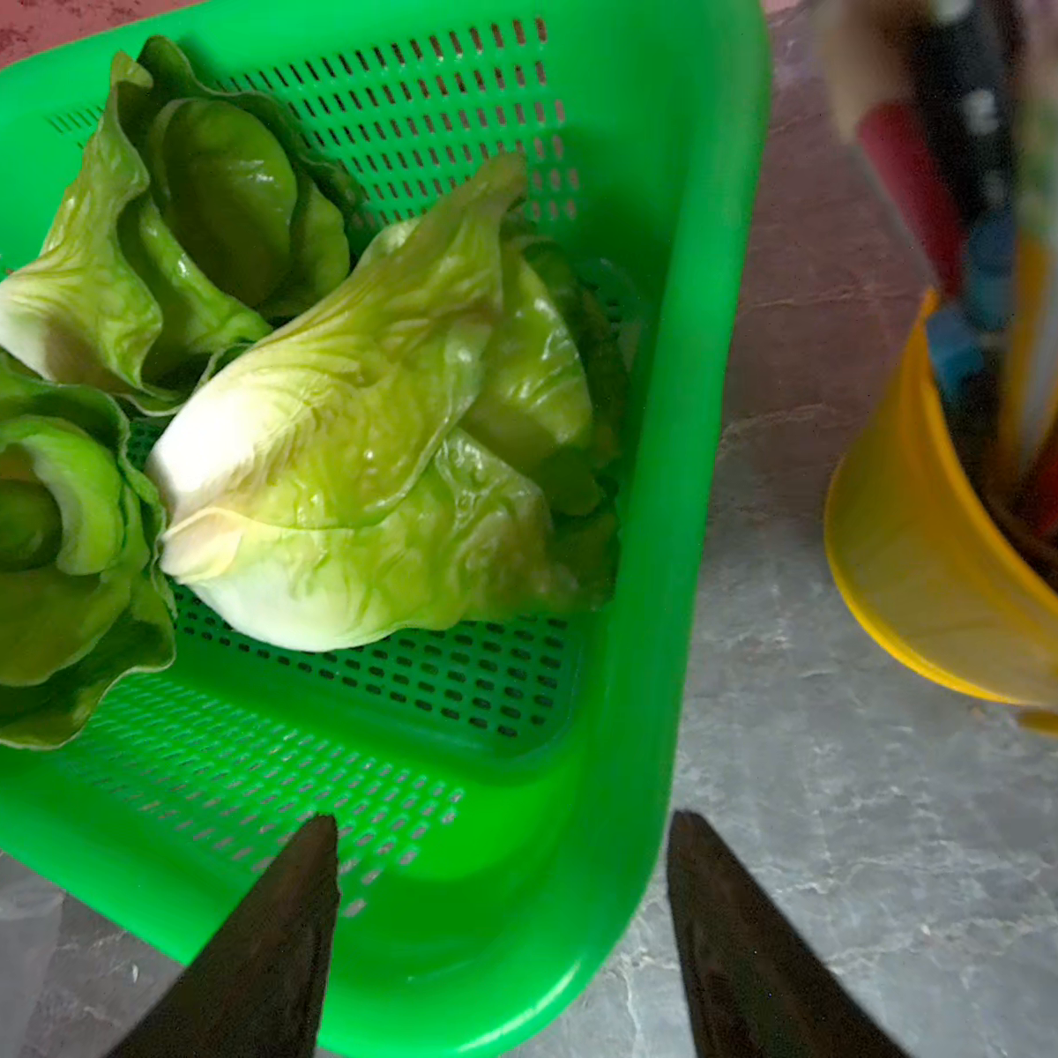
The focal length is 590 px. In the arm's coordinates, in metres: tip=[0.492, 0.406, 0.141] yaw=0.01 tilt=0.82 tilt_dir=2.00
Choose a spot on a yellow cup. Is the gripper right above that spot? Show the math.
Yellow cup: pixel (941, 589)
Where the gripper would land: (552, 822)
Error right in the image ≈ 0.074 m
Error up in the image ≈ 0.042 m
Image right, in the arm's axes = (cos(yaw), sin(yaw)) = (cos(0.01), sin(0.01)) = (1.000, 0.010)
Image up, in the arm's axes = (-sin(yaw), cos(yaw)) = (-0.010, 1.000)
Move = error right × image right + error up × image up = 0.074 × (1.000, 0.010) + 0.042 × (-0.010, 1.000) = (0.074, 0.043) m
Target = tip + move = (0.492, 0.406) + (0.074, 0.043) = (0.566, 0.449) m
Distance to move = √(0.074² + 0.043²) = 0.086 m
Lined up (within 0.02 m)? 0.086 ≥ 0.02, so no
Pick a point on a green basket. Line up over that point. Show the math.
Green basket: pixel (482, 743)
Where the gripper would land: (552, 822)
Error right in the image ≈ -0.054 m
Error up in the image ≈ 0.008 m
Image right, in the arm's axes = (cos(yaw), sin(yaw)) = (cos(0.01), sin(0.01)) = (1.000, 0.010)
Image up, in the arm's axes = (-sin(yaw), cos(yaw)) = (-0.010, 1.000)
Move = error right × image right + error up × image up = -0.054 × (1.000, 0.010) + 0.008 × (-0.010, 1.000) = (-0.054, 0.007) m
Target = tip + move = (0.492, 0.406) + (-0.054, 0.007) = (0.438, 0.413) m
Distance to move = √((-0.054)² + 0.007²) = 0.054 m
Lined up before the move (within 0.02 m)? 0.054 ≥ 0.02, so no
